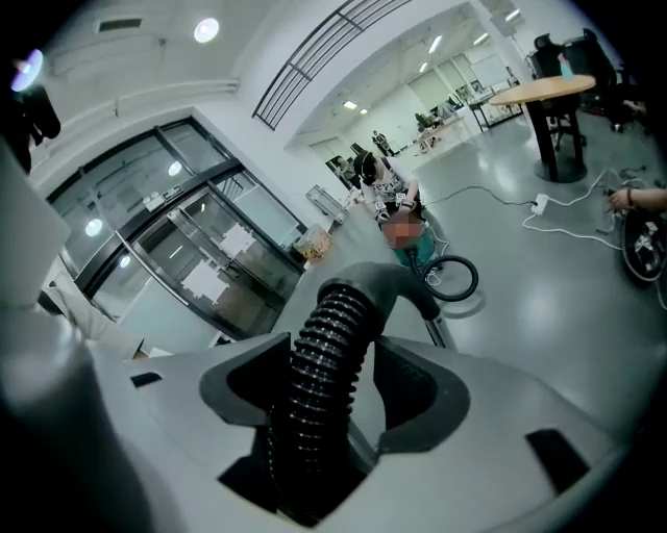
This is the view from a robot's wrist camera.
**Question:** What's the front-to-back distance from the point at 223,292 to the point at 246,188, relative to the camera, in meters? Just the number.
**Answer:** 0.91

